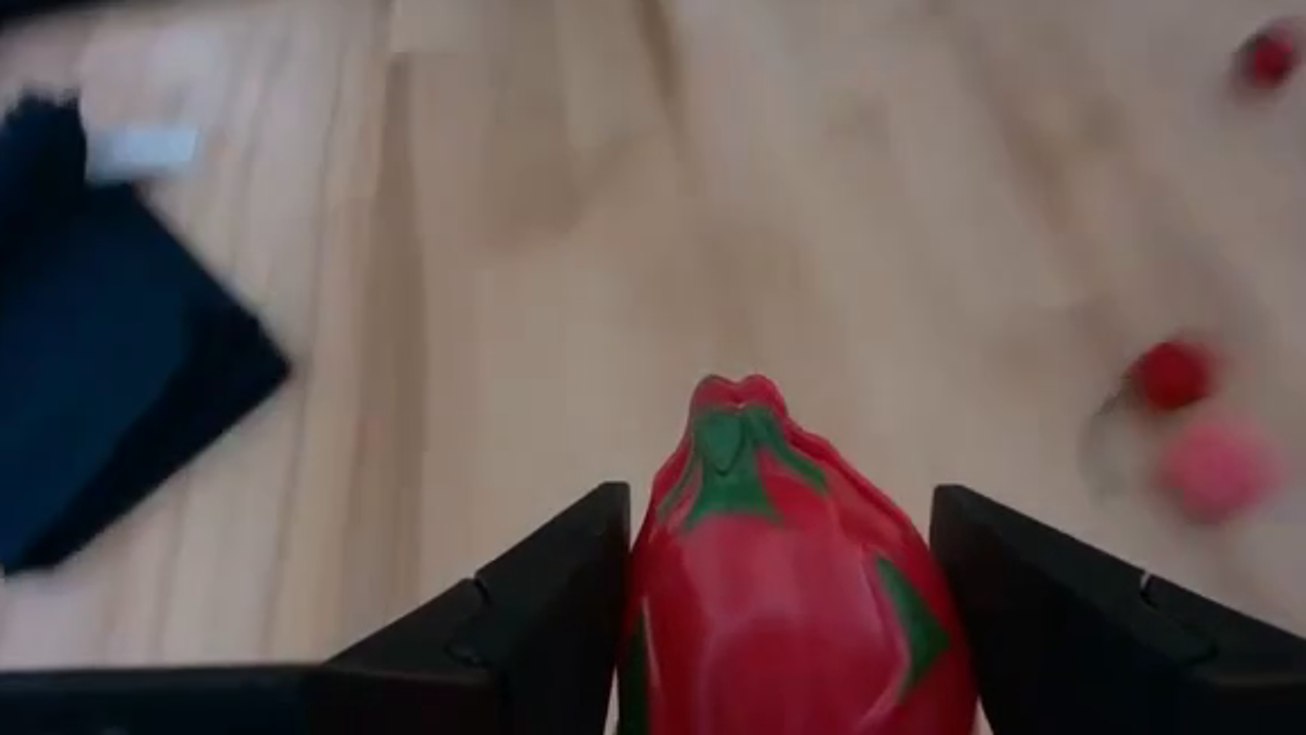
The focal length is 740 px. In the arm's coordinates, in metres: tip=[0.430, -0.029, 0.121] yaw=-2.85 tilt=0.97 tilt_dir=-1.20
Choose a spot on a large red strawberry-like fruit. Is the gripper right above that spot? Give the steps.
Large red strawberry-like fruit: at (778, 615)
Going straight down, the gripper lands at: (785, 523)
Offset right in the picture ≈ -0.001 m
Offset up in the picture ≈ -0.020 m
Picture right, in the arm's axes = (cos(yaw), sin(yaw)) = (cos(-2.85), sin(-2.85)) = (-0.958, -0.287)
Picture up, in the arm's axes = (-sin(yaw), cos(yaw)) = (0.287, -0.958)
Move = offset right * picture right + offset up * picture up = -0.001 * (-0.958, -0.287) + (-0.020) * (0.287, -0.958) = (-0.005, 0.019) m
Target = tip + move = (0.430, -0.029) + (-0.005, 0.019) = (0.425, -0.010) m
Distance to move = sqrt((-0.005)^2 + 0.019^2) = 0.01965 m
Lined up (within 0.02 m)? 0.01965 < 0.02, so yes
